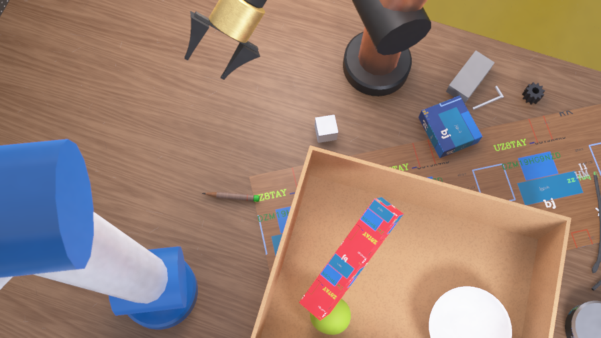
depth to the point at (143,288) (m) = 0.792
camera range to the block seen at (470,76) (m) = 1.159
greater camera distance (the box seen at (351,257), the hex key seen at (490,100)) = hex key
